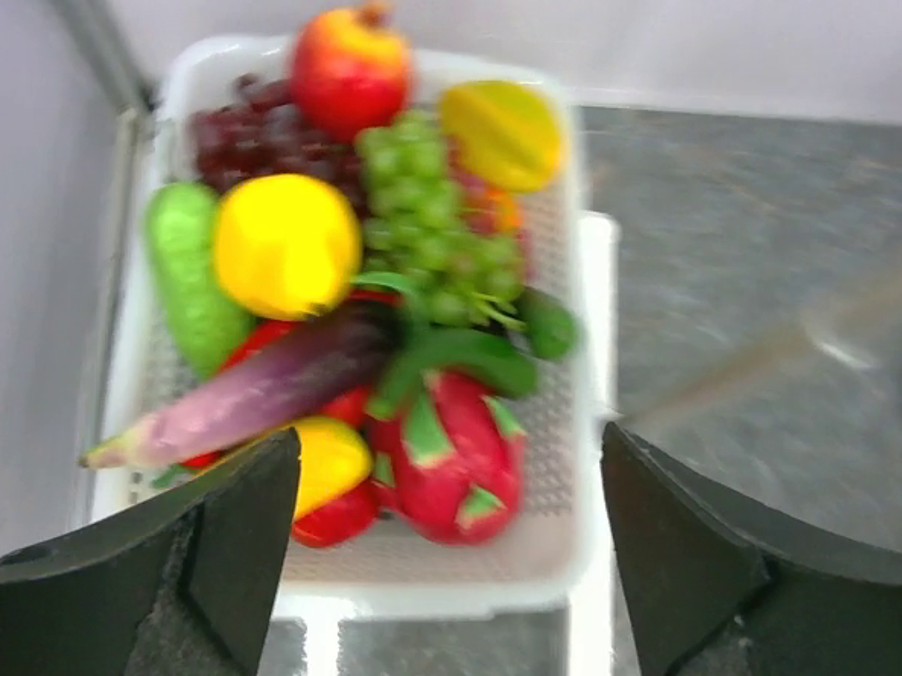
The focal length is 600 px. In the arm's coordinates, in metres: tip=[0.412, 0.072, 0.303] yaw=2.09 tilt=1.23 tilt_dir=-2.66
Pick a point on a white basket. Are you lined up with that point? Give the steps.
White basket: at (463, 571)
Spot straight below the gripper: (413, 522)
Offset right in the image ≈ 0.029 m
Offset up in the image ≈ -0.027 m
Image right, in the arm's axes = (cos(yaw), sin(yaw)) = (cos(2.09), sin(2.09)) = (-0.496, 0.868)
Image up, in the arm's axes = (-sin(yaw), cos(yaw)) = (-0.868, -0.496)
Move = offset right × image right + offset up × image up = 0.029 × (-0.496, 0.868) + (-0.027) × (-0.868, -0.496) = (0.009, 0.039) m
Goal = tip + move = (0.412, 0.072) + (0.009, 0.039) = (0.421, 0.111) m
Distance to move = √(0.009² + 0.039²) = 0.040 m
Lined up (within 0.02 m)? 0.040 ≥ 0.02, so no
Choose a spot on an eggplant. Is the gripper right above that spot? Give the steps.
Eggplant: at (251, 393)
Spot straight below the gripper: (413, 522)
Offset right in the image ≈ -0.083 m
Offset up in the image ≈ 0.056 m
Image right, in the arm's axes = (cos(yaw), sin(yaw)) = (cos(2.09), sin(2.09)) = (-0.496, 0.868)
Image up, in the arm's axes = (-sin(yaw), cos(yaw)) = (-0.868, -0.496)
Move = offset right × image right + offset up × image up = -0.083 × (-0.496, 0.868) + 0.056 × (-0.868, -0.496) = (-0.007, -0.100) m
Goal = tip + move = (0.412, 0.072) + (-0.007, -0.100) = (0.405, -0.028) m
Distance to move = √((-0.007)² + (-0.100)²) = 0.100 m
Lined up (within 0.02 m)? 0.100 ≥ 0.02, so no
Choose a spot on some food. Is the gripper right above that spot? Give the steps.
Food: at (288, 245)
Spot straight below the gripper: (413, 522)
Offset right in the image ≈ -0.063 m
Offset up in the image ≈ 0.110 m
Image right, in the arm's axes = (cos(yaw), sin(yaw)) = (cos(2.09), sin(2.09)) = (-0.496, 0.868)
Image up, in the arm's axes = (-sin(yaw), cos(yaw)) = (-0.868, -0.496)
Move = offset right × image right + offset up × image up = -0.063 × (-0.496, 0.868) + 0.110 × (-0.868, -0.496) = (-0.064, -0.109) m
Goal = tip + move = (0.412, 0.072) + (-0.064, -0.109) = (0.348, -0.037) m
Distance to move = √((-0.064)² + (-0.109)²) = 0.126 m
Lined up (within 0.02 m)? 0.126 ≥ 0.02, so no
